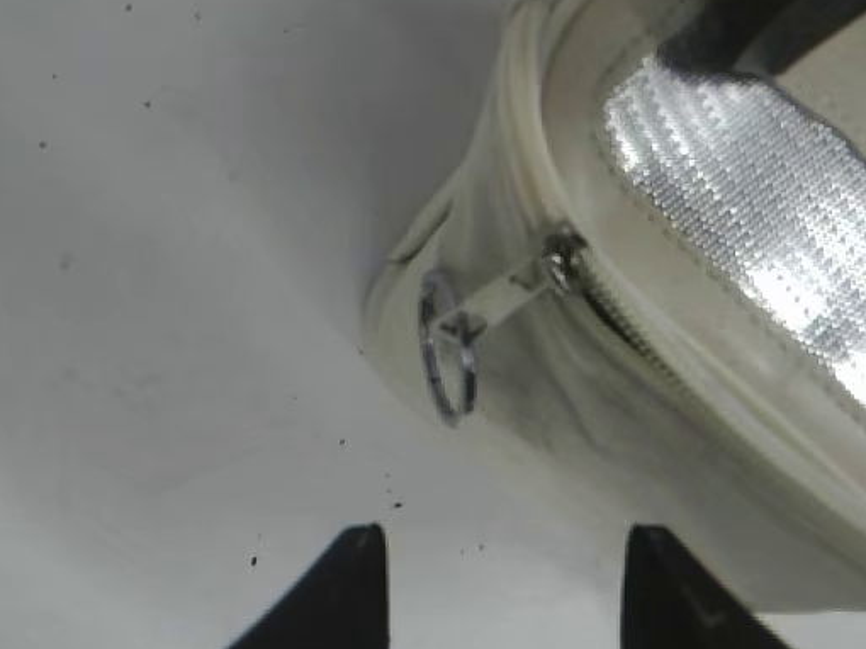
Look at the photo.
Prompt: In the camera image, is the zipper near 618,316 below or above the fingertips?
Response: Above.

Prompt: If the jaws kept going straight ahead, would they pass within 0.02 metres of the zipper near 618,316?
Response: No.

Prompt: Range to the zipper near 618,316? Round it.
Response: 0.13 metres.

